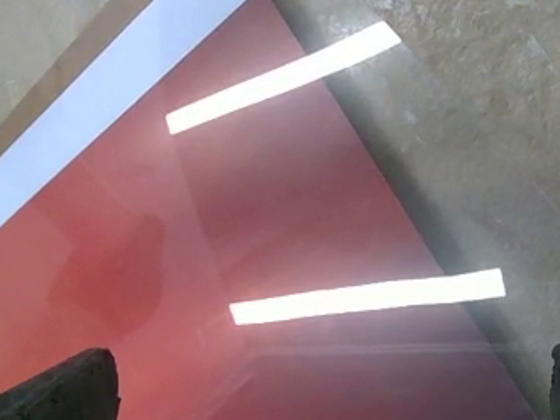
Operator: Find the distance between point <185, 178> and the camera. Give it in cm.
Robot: 21.8 cm
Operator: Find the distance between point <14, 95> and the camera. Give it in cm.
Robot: 24.2 cm
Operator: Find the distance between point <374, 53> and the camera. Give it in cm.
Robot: 17.7 cm
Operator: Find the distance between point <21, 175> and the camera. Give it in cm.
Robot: 25.1 cm
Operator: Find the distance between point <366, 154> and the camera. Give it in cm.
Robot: 18.6 cm
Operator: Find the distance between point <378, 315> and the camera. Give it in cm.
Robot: 19.9 cm
